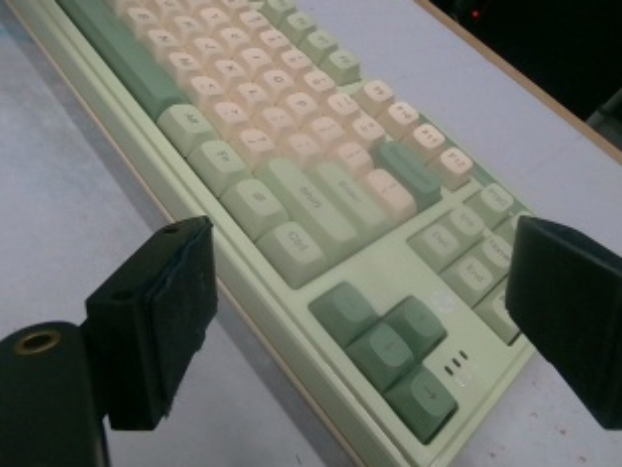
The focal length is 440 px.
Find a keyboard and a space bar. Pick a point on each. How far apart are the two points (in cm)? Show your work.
Keyboard: at (272, 141), depth ≈ 19.4 cm
Space bar: at (131, 63), depth ≈ 18.9 cm
Gap in the image plane ≈ 6.9 cm
Depth gap = 19.4 - 18.9 = 0.5 cm
Straight-line distance = √(gap in the image plane² + depth gap²) = √(6.9² + 0.5²) = 6.9 cm
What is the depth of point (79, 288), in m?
0.147
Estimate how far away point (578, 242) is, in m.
0.084
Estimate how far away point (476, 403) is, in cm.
14.9
